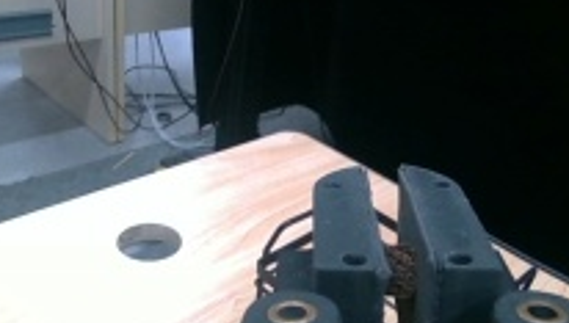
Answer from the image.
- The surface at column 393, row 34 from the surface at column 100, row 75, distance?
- 0.82 meters
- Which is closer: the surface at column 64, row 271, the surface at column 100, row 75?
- The surface at column 64, row 271
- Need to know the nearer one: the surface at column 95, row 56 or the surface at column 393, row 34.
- The surface at column 393, row 34
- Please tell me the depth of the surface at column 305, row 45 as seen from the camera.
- 1.64 meters
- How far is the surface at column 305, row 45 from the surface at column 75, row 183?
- 0.71 meters
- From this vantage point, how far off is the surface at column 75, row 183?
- 1.60 meters
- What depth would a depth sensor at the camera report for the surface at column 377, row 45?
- 1.48 meters
